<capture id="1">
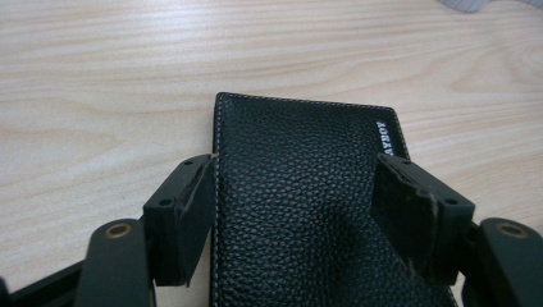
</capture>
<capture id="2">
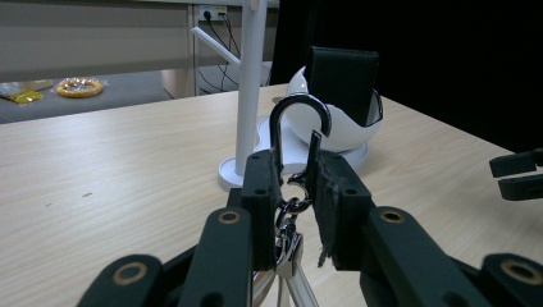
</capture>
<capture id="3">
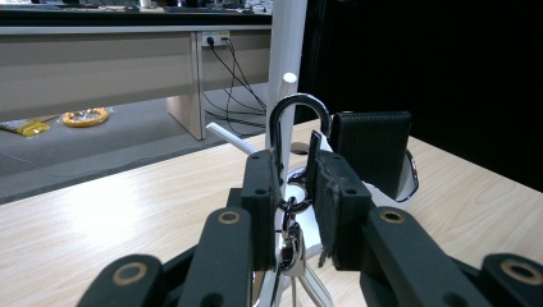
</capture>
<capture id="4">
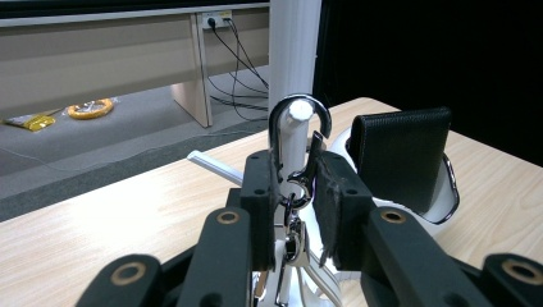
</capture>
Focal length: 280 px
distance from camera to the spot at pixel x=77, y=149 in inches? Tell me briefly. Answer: About 60.1 inches.
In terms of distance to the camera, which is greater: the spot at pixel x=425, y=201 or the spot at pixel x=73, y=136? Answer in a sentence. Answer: It's the spot at pixel x=73, y=136.
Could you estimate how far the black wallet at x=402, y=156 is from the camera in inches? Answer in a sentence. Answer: Its depth is about 10.2 inches.
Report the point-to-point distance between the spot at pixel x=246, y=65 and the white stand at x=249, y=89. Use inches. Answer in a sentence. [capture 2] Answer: It comes to 0.9 inches.
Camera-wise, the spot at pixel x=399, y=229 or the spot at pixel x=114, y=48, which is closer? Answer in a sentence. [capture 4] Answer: The spot at pixel x=399, y=229 is the nearer one.
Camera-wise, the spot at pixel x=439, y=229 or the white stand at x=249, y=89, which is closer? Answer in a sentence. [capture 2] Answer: That would be the white stand at x=249, y=89.
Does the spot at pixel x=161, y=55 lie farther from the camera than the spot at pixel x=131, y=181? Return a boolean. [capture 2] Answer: True
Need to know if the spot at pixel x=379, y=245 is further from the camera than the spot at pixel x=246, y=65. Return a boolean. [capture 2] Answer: False
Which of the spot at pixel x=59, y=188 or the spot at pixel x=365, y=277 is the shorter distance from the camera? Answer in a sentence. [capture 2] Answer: The spot at pixel x=365, y=277 sits closer.
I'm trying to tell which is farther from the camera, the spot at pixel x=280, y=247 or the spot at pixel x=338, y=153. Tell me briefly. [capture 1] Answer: The spot at pixel x=338, y=153, I'd say.
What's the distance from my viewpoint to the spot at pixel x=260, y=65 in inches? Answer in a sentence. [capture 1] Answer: The spot at pixel x=260, y=65 sits about 6.2 inches away.
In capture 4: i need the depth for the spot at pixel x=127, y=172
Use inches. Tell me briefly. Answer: Maybe 55.1 inches.
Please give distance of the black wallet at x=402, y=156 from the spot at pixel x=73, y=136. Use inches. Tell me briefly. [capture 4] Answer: Estimated: 74.6 inches.
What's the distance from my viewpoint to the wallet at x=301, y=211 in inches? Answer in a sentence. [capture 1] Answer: It's about 3.8 inches away.
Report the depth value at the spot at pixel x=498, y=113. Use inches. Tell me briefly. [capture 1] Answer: Roughly 6.8 inches.
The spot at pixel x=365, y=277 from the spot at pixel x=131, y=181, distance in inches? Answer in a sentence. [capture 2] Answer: The distance is about 11.8 inches.
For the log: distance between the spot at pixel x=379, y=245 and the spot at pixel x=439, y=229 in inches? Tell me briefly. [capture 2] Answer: Estimated: 11.8 inches.
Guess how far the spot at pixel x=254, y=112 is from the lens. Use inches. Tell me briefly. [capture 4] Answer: Close to 78.6 inches.
